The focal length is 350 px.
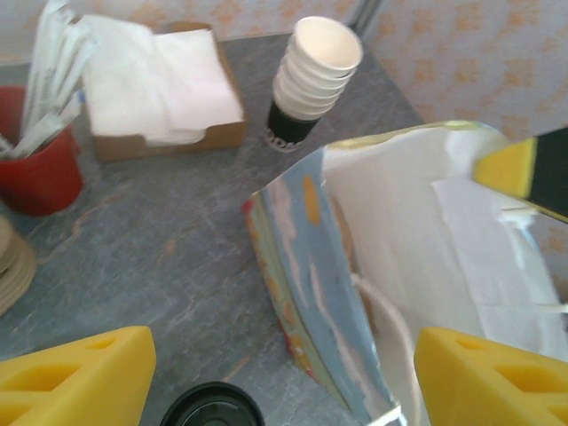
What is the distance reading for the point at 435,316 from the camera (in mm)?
261

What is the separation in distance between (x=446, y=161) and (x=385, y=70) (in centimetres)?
60.1

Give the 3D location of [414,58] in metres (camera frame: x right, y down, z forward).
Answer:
(0.292, -0.336, 0.748)

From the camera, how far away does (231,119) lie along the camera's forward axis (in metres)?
0.50

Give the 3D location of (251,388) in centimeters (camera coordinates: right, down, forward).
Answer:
(-3.3, 20.3, 40.4)

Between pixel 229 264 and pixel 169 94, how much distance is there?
253 mm

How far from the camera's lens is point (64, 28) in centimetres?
31.5

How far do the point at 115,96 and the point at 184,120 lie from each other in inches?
3.94

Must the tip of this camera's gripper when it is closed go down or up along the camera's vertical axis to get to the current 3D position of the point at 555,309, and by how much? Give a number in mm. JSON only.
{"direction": "down", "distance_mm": 25}

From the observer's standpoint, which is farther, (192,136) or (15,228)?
(192,136)

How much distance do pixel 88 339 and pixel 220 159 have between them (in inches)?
18.28

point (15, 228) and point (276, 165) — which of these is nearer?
point (15, 228)

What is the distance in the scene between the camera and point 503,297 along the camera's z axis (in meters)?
0.23

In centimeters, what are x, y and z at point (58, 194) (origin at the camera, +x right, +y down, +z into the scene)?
(-25.8, -2.2, 40.3)

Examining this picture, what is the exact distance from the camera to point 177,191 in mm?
486

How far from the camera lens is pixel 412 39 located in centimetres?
74.0

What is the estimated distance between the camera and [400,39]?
76.2 centimetres

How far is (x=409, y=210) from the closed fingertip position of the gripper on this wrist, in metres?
0.20

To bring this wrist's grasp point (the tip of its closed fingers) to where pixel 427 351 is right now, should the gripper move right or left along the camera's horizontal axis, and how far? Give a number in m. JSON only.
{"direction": "right", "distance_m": 0.036}

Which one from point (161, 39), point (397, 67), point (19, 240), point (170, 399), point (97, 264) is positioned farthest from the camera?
point (397, 67)

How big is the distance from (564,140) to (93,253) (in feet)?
1.48

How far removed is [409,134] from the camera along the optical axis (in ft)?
0.77

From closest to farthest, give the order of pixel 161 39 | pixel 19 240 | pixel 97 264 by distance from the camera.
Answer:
pixel 19 240, pixel 97 264, pixel 161 39

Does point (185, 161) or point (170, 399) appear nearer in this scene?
point (170, 399)

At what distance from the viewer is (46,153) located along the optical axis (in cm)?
34.2

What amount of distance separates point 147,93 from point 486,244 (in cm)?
44.9

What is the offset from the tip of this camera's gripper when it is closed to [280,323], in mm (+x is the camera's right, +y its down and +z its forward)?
(-1, 105, 352)
